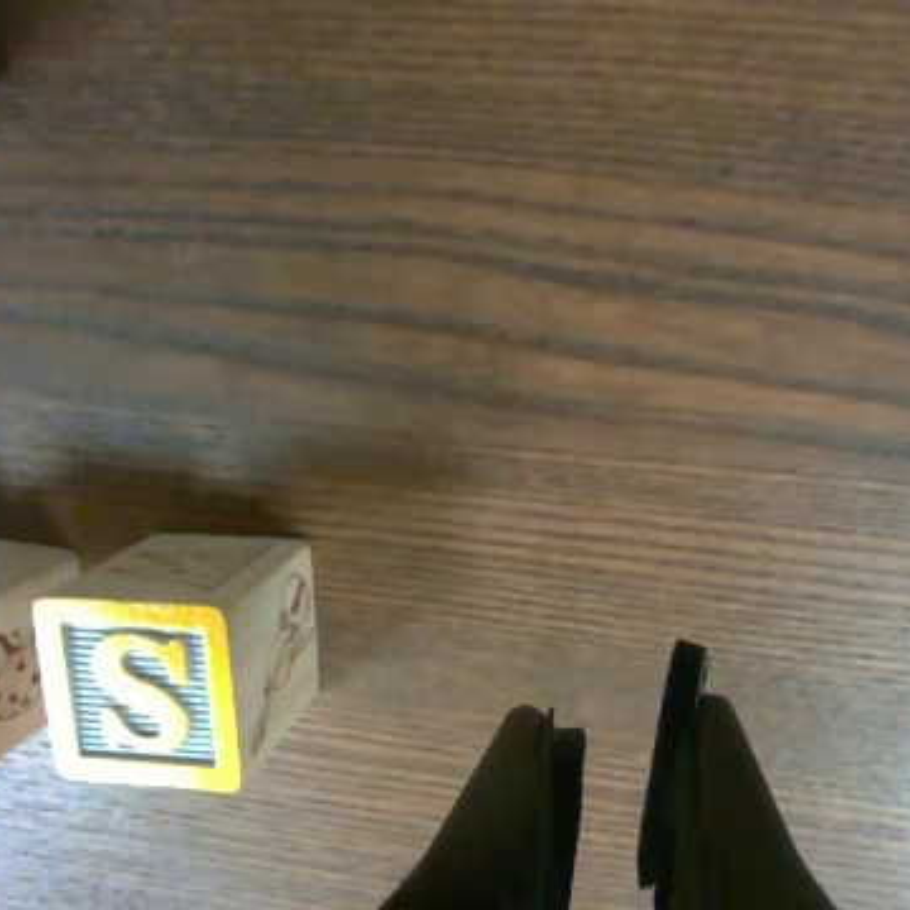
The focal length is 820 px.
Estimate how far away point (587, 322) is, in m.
0.134
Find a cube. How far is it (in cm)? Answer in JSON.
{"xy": [178, 633], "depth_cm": 11.8}
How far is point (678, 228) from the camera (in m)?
0.129
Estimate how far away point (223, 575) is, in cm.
12.9
